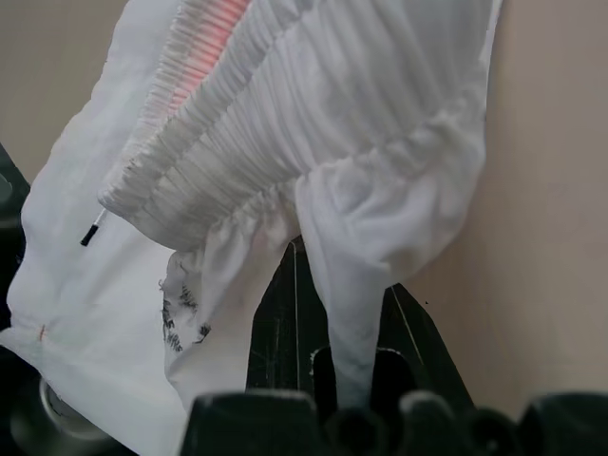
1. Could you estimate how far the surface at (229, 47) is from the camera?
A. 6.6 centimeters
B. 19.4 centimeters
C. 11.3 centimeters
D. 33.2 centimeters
A
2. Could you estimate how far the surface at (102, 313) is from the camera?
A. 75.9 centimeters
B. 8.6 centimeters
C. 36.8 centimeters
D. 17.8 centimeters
D
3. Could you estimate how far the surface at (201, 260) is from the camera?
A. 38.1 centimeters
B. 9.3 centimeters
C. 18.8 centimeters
B
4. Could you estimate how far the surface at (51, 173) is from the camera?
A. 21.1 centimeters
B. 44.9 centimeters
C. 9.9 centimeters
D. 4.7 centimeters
A
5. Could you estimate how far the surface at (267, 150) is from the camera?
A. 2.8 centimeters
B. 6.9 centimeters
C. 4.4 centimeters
B
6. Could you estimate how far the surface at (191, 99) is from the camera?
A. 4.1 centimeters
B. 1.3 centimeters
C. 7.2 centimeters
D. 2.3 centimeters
C
